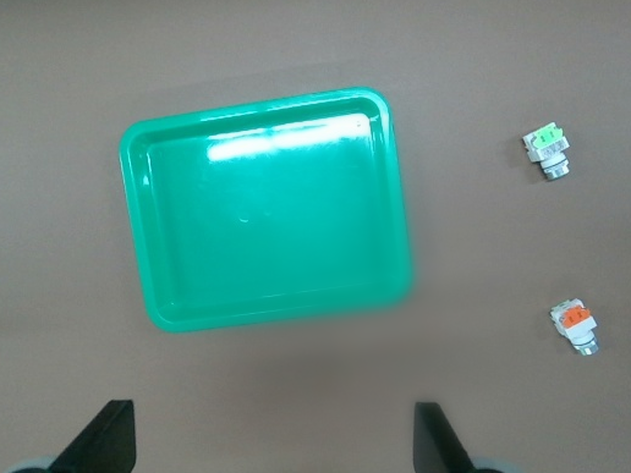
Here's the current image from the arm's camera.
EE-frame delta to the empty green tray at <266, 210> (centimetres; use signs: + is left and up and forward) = [+4, +5, +44]
